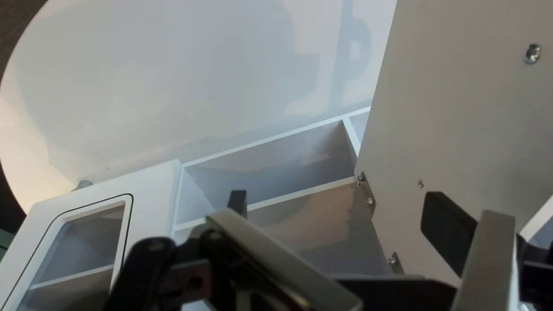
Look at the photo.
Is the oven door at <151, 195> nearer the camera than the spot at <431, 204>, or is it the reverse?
The spot at <431, 204>

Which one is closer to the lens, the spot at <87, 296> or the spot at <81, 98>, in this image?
The spot at <87, 296>

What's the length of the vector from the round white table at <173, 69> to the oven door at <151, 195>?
17.9 centimetres

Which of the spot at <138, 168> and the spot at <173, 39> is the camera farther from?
The spot at <138, 168>

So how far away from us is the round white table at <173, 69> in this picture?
46.7 centimetres

